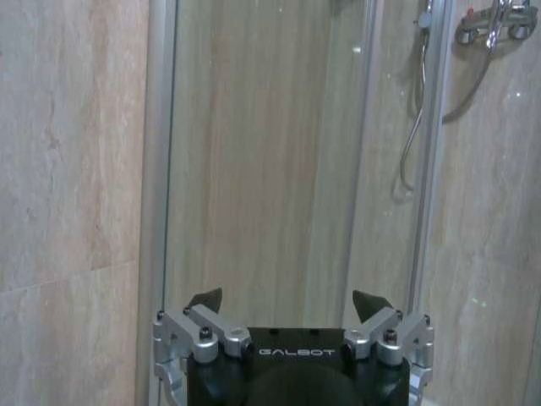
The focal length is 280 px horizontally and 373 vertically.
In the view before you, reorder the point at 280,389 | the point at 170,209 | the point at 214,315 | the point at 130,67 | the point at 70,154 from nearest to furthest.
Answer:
the point at 280,389 → the point at 214,315 → the point at 70,154 → the point at 130,67 → the point at 170,209

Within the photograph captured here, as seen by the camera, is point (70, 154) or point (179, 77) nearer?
point (70, 154)

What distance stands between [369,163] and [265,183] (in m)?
0.459

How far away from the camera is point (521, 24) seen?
0.844 meters

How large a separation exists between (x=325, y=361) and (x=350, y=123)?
3.480 feet

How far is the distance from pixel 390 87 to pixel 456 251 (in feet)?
1.623

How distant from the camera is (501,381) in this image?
86.5cm

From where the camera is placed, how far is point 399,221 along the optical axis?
3.311 ft

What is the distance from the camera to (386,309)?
0.148m

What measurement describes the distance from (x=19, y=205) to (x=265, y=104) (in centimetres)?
58.8

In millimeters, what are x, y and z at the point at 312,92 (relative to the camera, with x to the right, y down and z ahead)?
(153, -327, 1054)

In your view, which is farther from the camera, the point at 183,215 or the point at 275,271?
the point at 275,271

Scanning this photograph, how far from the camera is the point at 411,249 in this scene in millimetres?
970

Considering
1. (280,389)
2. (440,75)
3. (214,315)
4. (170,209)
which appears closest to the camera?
(280,389)

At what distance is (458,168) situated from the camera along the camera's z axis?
93.2 cm

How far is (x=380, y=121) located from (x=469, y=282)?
51.4 centimetres

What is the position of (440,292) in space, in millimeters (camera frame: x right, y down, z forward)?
(579, 220, 944)

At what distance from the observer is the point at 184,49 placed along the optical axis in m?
0.562

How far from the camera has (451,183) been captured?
0.939m

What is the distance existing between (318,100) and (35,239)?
95.1 cm

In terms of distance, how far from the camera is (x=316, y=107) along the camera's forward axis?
1.097 metres

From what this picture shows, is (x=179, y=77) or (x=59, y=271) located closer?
(x=59, y=271)

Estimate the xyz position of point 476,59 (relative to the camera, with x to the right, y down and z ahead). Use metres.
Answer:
(0.680, -0.368, 0.913)
